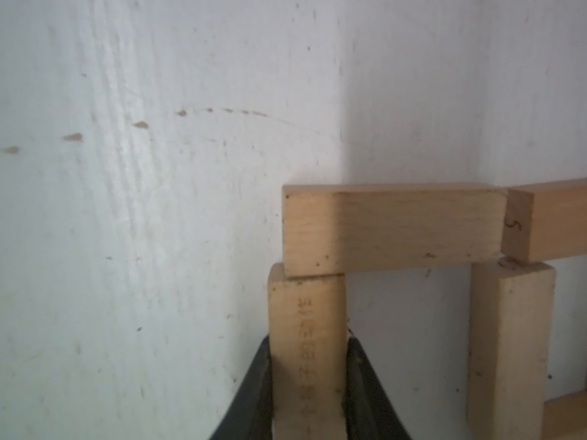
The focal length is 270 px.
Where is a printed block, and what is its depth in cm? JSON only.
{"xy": [307, 376], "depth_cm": 8.3}
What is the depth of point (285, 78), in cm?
8.3
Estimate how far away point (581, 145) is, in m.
0.11
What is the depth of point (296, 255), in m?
0.08
